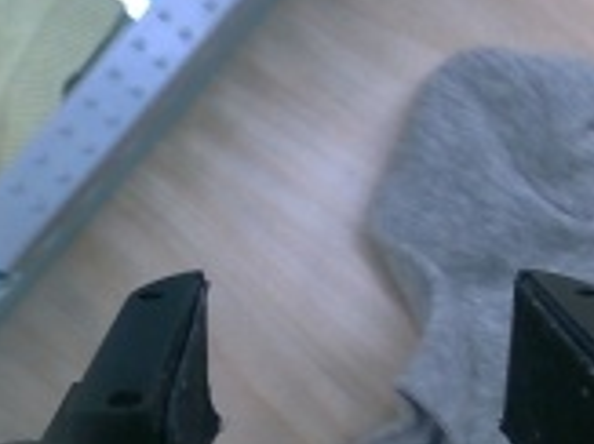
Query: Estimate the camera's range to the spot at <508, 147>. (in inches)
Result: 8.1 inches
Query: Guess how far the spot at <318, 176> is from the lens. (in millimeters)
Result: 214 millimeters
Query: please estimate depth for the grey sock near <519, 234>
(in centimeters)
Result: 20.6 centimeters
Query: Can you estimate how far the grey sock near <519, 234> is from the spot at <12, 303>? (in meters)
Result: 0.134 meters
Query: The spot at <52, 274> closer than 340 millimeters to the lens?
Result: yes
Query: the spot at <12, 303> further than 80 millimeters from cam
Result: yes
